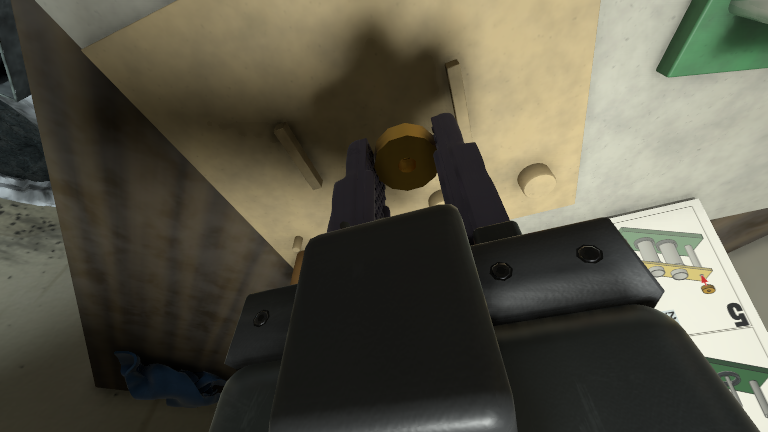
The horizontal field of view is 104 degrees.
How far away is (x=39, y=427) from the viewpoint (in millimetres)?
699

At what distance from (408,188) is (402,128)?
31mm

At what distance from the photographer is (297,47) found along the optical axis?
0.22 m

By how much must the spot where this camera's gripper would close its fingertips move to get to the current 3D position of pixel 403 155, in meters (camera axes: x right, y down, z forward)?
(-0.002, 0.005, -0.014)

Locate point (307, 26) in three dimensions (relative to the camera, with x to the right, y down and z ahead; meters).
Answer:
(-0.054, -0.134, 0.215)

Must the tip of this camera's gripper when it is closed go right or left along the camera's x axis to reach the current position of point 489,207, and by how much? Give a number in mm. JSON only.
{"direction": "right", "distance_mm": 21}

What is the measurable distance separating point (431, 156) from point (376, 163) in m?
0.03

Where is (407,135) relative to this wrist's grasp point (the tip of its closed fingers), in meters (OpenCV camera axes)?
(-0.001, -0.002, -0.021)

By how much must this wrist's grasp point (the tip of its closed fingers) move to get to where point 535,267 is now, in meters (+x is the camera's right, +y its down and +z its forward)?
(0.021, 0.044, -0.090)

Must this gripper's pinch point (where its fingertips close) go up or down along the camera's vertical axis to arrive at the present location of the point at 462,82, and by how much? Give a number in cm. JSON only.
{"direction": "up", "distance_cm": 6.9}

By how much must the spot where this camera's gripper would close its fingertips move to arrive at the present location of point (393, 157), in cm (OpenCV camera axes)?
(-0.7, 0.6, -1.3)

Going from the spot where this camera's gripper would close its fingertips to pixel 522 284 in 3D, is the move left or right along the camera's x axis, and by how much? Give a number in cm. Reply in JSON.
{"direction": "right", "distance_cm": 1.8}

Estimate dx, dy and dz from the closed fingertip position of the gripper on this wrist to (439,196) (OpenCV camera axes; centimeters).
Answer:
(4.7, 1.3, 16.3)

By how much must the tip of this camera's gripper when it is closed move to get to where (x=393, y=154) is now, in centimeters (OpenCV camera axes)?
(-0.7, 0.5, -1.4)

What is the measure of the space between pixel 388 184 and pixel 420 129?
0.03 meters

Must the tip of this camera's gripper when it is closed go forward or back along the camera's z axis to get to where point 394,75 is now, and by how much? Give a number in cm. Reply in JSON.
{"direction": "forward", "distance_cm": 8.5}

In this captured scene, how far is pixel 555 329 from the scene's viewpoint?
0.180ft

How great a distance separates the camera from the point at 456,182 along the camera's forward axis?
10.5 centimetres

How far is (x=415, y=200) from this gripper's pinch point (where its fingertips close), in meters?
0.18

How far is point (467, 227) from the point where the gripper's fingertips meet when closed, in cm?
7.5
